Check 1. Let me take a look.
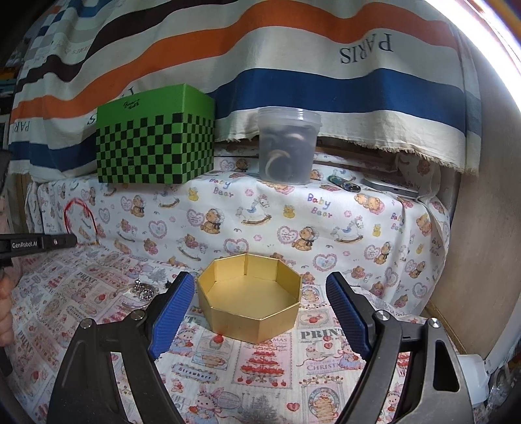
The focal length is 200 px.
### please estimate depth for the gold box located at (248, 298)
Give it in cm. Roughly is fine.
It's about 25 centimeters away.

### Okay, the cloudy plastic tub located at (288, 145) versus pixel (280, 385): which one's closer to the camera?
I'd say pixel (280, 385).

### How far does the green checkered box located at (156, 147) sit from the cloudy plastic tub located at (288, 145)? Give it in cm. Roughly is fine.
Close to 17 centimeters.

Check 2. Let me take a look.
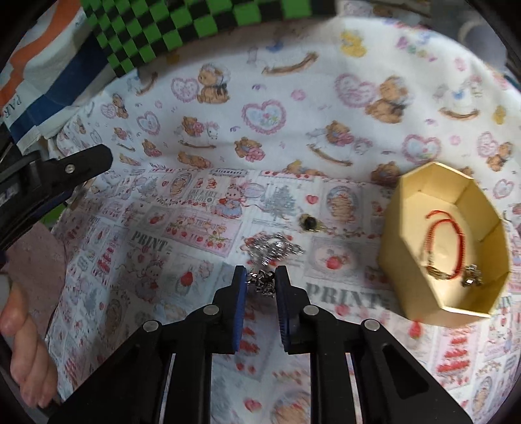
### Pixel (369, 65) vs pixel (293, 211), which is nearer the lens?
Pixel (369, 65) is closest.

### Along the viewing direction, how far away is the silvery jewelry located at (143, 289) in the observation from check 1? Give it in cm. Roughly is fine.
Roughly 23 centimeters.

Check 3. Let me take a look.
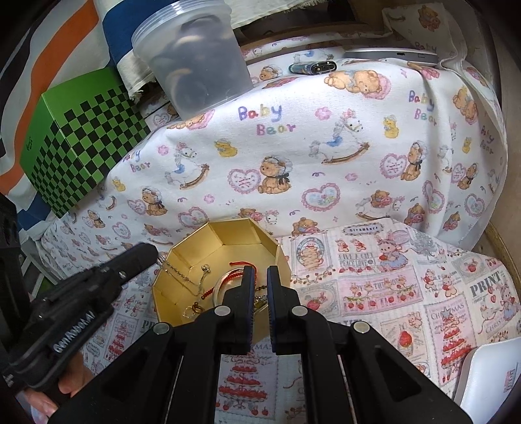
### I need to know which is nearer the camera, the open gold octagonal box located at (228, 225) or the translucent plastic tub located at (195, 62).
The translucent plastic tub sits closer.

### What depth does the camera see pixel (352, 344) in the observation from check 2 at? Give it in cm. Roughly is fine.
Estimated at 6 centimeters.

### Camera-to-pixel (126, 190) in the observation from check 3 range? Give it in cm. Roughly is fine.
The depth is 18 centimeters.

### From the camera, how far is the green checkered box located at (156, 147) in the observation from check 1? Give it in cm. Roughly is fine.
Approximately 22 centimeters.

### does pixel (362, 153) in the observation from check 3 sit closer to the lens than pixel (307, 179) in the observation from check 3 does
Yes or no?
Yes

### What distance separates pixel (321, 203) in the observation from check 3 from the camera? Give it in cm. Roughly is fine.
About 18 centimeters from the camera.

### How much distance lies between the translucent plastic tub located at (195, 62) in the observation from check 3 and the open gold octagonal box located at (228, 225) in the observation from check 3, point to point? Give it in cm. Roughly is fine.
It comes to 16 centimeters.

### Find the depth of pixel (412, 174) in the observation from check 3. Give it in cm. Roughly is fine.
The depth is 14 centimeters.

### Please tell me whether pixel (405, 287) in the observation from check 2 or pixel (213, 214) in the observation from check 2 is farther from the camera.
That would be pixel (213, 214) in the observation from check 2.

